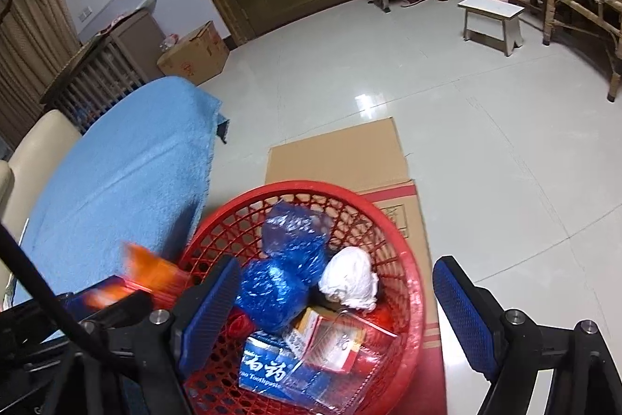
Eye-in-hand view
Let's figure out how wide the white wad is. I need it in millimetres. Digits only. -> 52
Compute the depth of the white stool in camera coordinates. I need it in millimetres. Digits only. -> 1071
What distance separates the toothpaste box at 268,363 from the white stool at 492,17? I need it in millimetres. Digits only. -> 1515
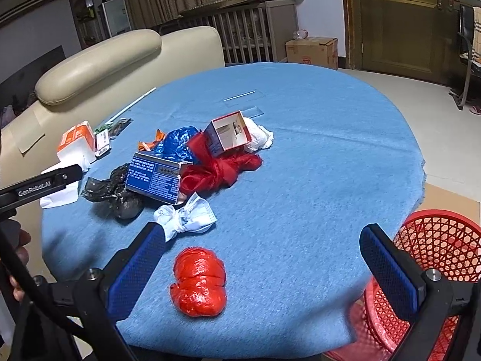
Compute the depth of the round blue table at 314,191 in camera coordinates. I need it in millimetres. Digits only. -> 280
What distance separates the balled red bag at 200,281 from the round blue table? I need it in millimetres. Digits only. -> 170
